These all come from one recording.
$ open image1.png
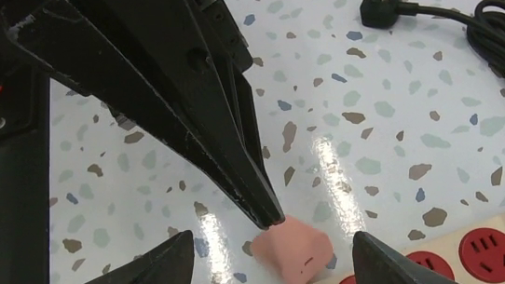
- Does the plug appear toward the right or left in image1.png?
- right
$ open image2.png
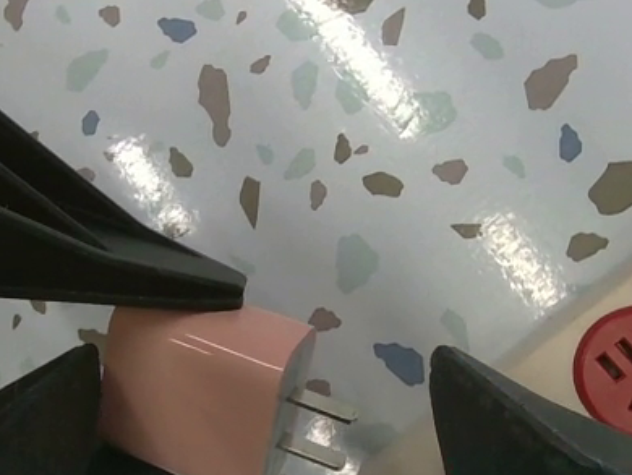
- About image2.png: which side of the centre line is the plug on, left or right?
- left
